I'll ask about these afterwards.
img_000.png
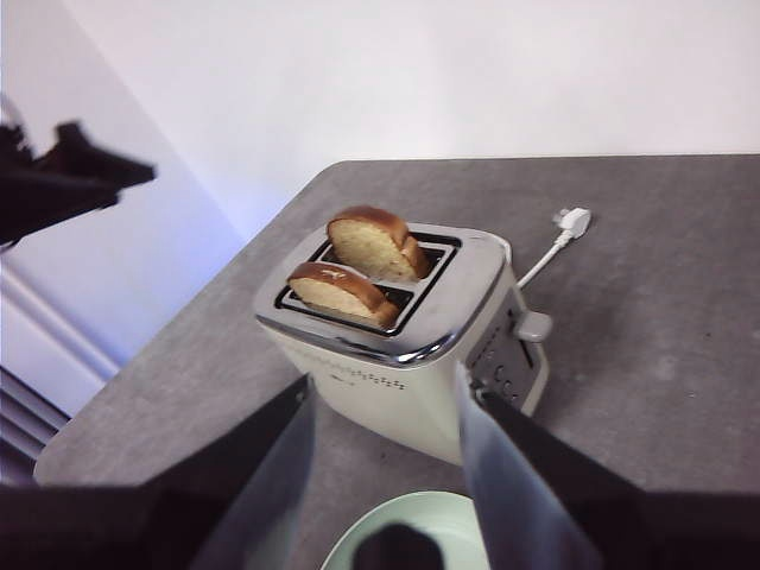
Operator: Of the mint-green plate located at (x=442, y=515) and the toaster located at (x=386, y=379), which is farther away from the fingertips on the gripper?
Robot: The mint-green plate.
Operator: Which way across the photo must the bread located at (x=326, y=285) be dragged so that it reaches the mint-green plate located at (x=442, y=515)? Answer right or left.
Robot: Right.
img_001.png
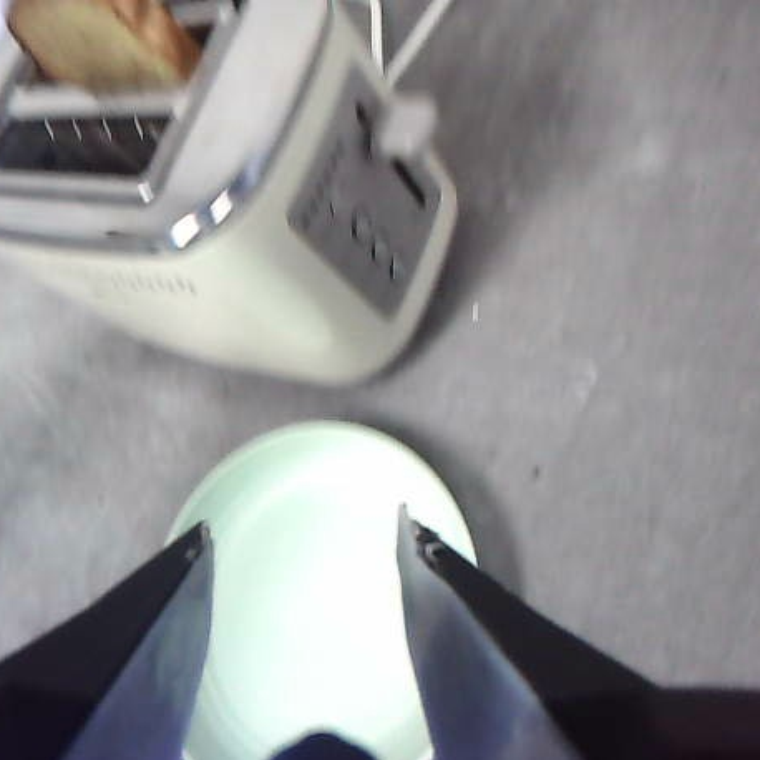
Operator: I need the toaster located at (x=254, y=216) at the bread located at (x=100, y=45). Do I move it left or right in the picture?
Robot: Left.
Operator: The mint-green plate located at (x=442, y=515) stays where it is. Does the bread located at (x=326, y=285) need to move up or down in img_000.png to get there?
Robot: Down.
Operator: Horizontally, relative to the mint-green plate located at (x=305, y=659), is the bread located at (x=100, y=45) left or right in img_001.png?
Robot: Left.
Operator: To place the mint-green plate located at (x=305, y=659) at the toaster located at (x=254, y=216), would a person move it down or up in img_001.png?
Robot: Up.
